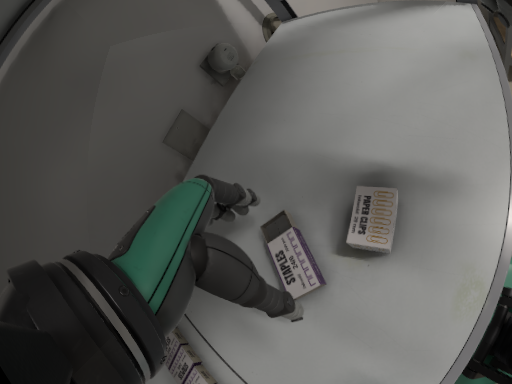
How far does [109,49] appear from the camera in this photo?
289mm

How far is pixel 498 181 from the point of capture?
110mm

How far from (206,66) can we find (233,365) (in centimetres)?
57.0

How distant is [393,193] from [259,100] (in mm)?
300

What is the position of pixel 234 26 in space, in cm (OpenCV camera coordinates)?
(-5.8, -44.3, 45.7)

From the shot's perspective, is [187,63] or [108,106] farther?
[187,63]

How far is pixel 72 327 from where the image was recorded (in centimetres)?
3.1

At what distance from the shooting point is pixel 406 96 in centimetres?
20.2

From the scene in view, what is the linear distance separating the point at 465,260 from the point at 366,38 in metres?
0.362

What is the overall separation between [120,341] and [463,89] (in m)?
0.352

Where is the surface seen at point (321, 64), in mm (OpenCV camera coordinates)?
(113, -219, 314)

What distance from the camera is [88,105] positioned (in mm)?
301

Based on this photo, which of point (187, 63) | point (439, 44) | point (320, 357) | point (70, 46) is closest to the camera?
point (320, 357)

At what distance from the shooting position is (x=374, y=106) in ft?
0.745

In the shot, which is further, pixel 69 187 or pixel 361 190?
pixel 69 187

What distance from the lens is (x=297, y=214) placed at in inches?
9.55

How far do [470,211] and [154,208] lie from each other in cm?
24.9

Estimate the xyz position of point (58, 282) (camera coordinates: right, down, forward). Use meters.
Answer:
(-0.057, 0.026, 0.040)

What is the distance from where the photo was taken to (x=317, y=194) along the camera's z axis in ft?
0.775

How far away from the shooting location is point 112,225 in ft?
1.297

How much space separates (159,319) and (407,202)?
212mm

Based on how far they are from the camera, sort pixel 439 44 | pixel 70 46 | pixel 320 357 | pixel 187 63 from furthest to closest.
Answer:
pixel 187 63 → pixel 70 46 → pixel 439 44 → pixel 320 357
